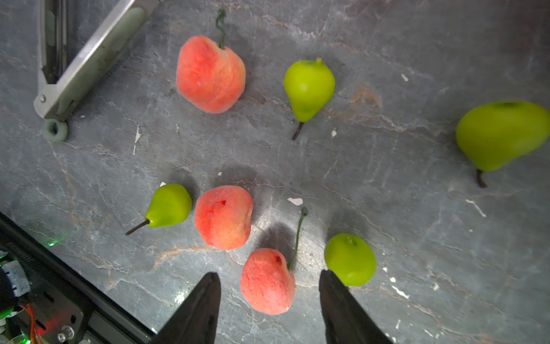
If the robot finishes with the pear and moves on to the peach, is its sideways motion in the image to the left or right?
Left
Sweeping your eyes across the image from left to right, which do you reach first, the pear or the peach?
The peach
